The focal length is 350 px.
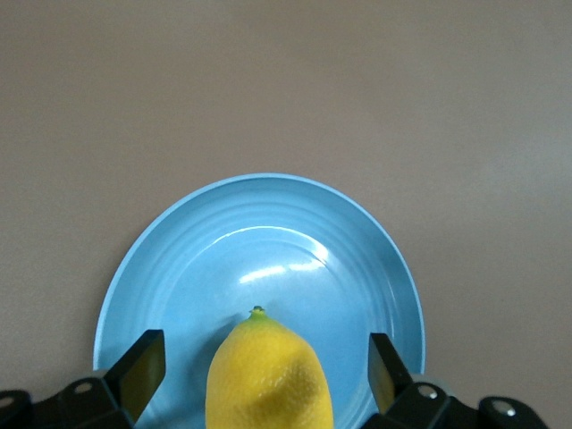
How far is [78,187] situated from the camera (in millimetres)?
201

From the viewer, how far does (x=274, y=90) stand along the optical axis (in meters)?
0.265

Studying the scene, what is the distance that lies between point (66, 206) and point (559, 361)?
1.308 feet

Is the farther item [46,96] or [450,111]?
[450,111]

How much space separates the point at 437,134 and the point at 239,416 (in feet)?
0.929

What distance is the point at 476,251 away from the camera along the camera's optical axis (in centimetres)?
29.8

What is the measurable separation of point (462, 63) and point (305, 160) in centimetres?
22.4

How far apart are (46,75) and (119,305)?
0.488ft

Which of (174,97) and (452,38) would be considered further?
(452,38)

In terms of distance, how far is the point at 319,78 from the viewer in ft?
0.929

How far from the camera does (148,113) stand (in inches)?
8.90

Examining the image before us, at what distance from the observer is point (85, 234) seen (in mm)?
196

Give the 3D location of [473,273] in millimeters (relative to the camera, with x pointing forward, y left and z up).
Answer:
(291, -156, -46)

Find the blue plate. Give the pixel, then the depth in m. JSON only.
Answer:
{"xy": [188, 259], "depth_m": 0.206}

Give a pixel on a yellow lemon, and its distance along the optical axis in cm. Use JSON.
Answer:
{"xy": [268, 375], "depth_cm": 14.7}

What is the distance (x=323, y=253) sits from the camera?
0.237 meters

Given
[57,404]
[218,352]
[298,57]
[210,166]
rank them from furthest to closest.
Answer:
[298,57] → [210,166] → [218,352] → [57,404]

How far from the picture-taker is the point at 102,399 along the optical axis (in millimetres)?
100

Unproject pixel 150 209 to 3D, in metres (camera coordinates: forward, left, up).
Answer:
(0.212, 0.085, 0.005)
